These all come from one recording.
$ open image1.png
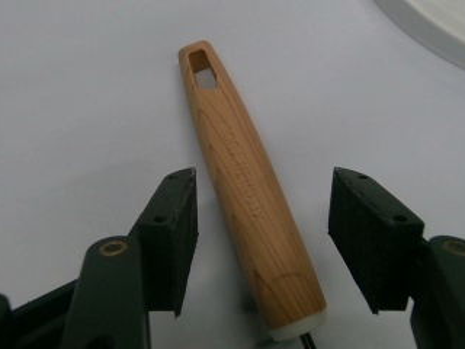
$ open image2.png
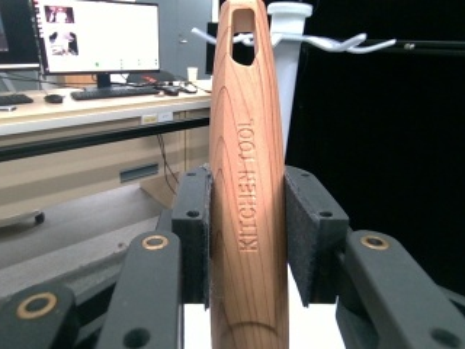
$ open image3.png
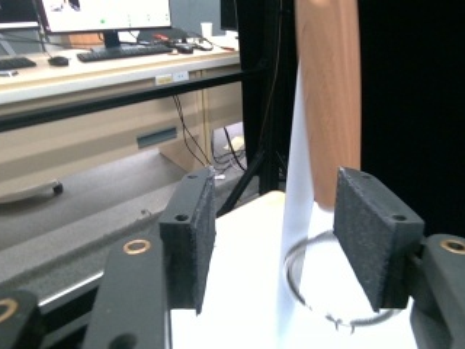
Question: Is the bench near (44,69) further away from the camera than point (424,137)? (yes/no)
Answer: Yes

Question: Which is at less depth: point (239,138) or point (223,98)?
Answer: Point (223,98)

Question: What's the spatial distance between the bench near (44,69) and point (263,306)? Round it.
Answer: 138 cm

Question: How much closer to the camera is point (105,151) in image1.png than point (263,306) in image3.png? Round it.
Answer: 32 cm

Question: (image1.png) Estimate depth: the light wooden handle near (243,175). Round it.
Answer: 11 cm

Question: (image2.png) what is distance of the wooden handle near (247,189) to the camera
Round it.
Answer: 9 cm

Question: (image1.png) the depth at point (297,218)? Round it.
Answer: 13 cm

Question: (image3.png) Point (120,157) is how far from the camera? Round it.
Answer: 156 cm

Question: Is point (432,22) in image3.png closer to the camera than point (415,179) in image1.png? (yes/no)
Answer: No

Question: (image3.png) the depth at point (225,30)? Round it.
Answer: 216 cm

